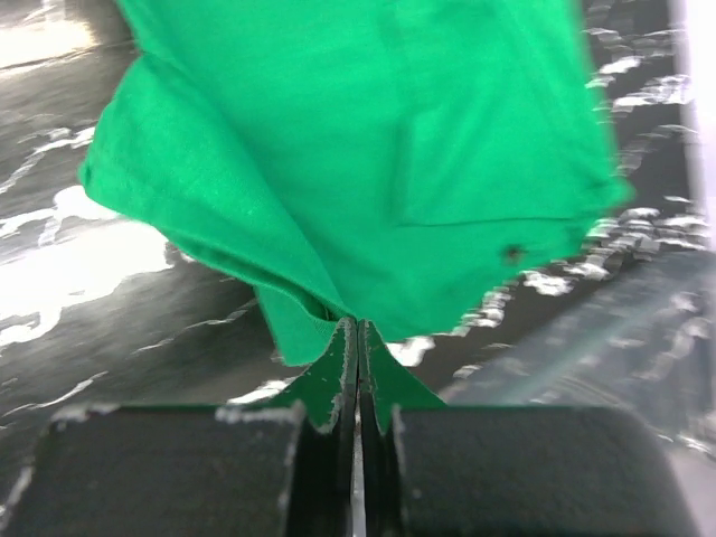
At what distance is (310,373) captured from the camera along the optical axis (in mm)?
98

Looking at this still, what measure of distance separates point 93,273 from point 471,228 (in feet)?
0.883

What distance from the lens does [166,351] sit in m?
0.282

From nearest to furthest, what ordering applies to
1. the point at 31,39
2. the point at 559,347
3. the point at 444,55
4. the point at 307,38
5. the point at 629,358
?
1. the point at 31,39
2. the point at 307,38
3. the point at 444,55
4. the point at 559,347
5. the point at 629,358

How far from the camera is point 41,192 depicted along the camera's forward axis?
0.246m

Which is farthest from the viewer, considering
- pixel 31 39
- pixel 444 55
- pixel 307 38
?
pixel 444 55

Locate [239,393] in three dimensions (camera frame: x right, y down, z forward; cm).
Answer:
(-8.5, 8.3, 30.4)

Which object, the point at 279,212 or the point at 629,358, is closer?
the point at 279,212

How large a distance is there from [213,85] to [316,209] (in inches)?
3.97

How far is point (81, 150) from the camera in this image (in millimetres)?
250

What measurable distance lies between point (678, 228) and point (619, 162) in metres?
0.113

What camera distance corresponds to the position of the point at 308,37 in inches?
11.29

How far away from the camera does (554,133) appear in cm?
36.9

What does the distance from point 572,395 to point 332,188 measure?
310 mm

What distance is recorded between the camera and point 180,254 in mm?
277

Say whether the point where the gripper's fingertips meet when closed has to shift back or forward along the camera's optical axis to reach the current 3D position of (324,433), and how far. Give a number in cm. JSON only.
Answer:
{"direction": "back", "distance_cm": 10.8}

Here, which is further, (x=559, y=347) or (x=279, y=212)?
(x=559, y=347)

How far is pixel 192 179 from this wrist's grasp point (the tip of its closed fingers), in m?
0.150

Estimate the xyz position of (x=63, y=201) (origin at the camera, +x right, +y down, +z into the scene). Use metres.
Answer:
(-0.173, -0.041, 0.250)

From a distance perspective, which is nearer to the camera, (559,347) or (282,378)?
(282,378)

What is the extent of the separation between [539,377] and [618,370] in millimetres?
104

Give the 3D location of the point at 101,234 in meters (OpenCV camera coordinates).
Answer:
(-0.156, -0.023, 0.260)

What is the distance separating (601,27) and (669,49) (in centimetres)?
9.0

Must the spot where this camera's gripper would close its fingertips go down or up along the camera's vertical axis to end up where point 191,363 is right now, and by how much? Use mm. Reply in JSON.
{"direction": "down", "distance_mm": 40}

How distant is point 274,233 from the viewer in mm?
250

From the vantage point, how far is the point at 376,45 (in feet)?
0.993

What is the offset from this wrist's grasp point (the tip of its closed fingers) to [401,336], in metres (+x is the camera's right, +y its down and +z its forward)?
(0.032, 0.030, 0.194)
